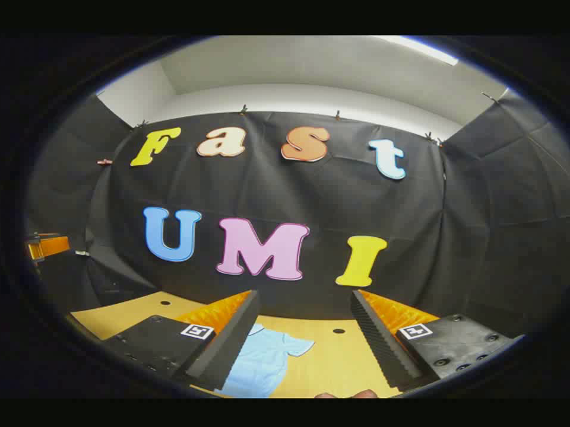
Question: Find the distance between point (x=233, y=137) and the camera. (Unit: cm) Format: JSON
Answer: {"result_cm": 75.6}

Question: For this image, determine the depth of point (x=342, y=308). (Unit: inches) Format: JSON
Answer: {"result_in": 27.3}

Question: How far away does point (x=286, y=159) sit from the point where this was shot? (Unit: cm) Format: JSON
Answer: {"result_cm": 73.9}

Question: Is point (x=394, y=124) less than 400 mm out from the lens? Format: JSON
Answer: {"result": false}

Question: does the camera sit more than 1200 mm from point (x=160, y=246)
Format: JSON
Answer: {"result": false}

